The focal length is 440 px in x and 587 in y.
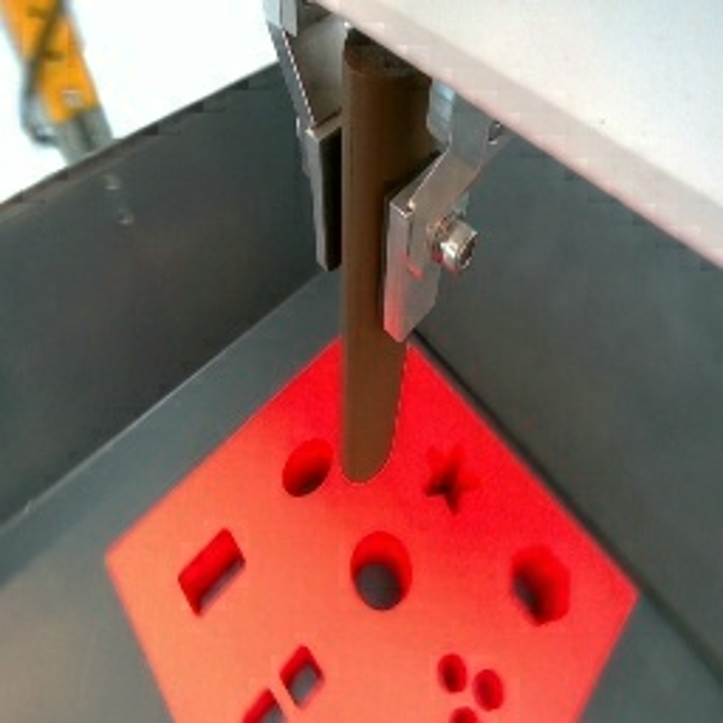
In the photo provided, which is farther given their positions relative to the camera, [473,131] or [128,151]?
[128,151]

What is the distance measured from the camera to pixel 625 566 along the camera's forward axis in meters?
0.314

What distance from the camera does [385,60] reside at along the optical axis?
0.108 meters

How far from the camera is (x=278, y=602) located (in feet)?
0.834

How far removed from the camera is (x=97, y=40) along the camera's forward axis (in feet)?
1.024

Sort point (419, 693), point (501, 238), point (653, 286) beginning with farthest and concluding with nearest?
point (501, 238) → point (653, 286) → point (419, 693)

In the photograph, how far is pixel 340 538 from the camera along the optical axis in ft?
0.894

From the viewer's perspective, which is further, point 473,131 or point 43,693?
point 43,693

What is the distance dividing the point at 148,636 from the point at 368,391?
0.173 meters

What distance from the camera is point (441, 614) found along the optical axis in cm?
25.4

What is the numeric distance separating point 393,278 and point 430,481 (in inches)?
7.71

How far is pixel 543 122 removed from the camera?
0.221 feet

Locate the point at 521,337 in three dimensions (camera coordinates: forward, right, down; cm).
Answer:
(35.3, 13.5, -1.4)

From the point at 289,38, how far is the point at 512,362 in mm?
288

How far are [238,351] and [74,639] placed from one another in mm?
196

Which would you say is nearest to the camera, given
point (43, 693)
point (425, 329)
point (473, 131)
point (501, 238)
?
point (473, 131)

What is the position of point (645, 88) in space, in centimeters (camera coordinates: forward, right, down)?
(5.9, 3.9, -2.8)

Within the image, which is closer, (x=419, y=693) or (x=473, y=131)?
(x=473, y=131)

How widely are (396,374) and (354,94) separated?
0.090 m

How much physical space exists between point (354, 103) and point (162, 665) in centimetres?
23.8

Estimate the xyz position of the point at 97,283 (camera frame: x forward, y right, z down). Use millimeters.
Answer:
(304, -178, -41)

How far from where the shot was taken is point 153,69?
351 millimetres

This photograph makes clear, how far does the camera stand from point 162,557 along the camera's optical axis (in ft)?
0.865
